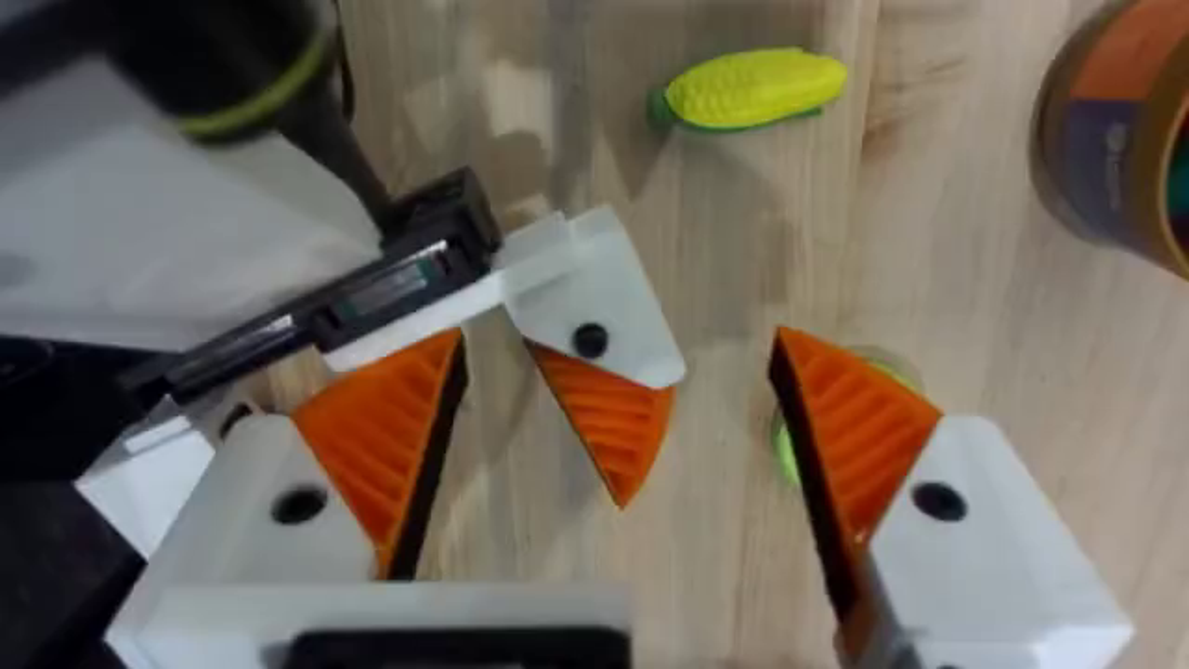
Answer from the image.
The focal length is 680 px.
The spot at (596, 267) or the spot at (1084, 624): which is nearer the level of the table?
The spot at (596, 267).
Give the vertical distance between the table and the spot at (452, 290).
About 0.19 m.
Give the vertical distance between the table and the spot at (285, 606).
About 0.29 m.
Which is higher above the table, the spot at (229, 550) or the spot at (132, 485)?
The spot at (229, 550).
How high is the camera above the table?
About 0.35 m.
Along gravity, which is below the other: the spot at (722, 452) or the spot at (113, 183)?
The spot at (722, 452).
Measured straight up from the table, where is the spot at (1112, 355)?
About 0.00 m.
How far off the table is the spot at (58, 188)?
About 0.26 m.
